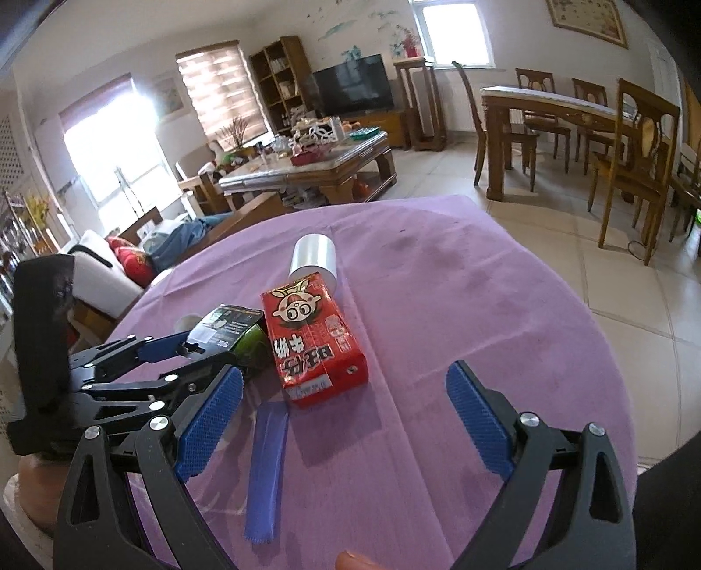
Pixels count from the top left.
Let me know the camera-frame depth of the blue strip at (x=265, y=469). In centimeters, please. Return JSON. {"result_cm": 12.7}
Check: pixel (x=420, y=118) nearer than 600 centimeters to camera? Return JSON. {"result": true}
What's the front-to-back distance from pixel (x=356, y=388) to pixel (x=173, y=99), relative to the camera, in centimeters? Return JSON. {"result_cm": 200.2}
